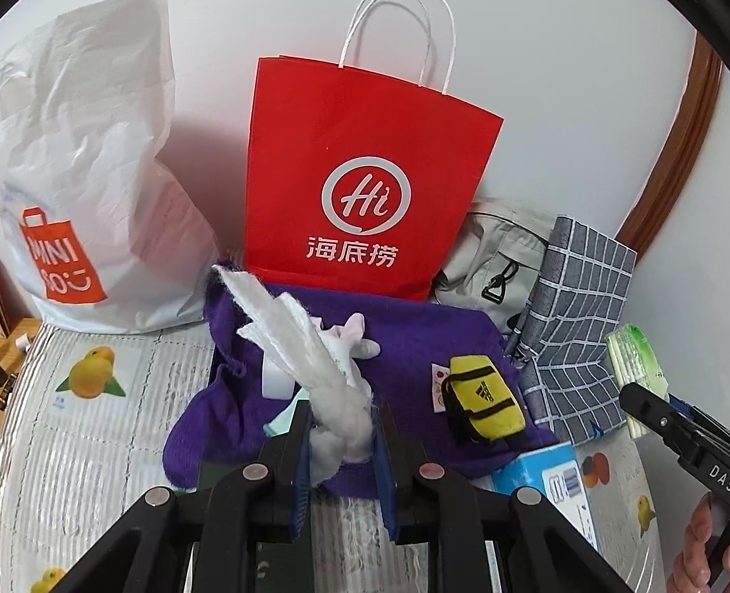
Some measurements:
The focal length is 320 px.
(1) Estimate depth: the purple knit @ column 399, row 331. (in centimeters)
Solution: 38.8 cm
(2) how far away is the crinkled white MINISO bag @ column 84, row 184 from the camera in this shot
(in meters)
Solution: 0.149 m
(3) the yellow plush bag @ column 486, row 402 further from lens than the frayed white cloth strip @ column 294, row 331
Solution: Yes
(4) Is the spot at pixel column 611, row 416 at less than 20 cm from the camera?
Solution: No
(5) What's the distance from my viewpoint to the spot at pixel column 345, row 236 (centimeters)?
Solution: 32.4 cm
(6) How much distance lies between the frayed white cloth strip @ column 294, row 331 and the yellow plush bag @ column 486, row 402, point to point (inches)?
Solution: 10.4 in
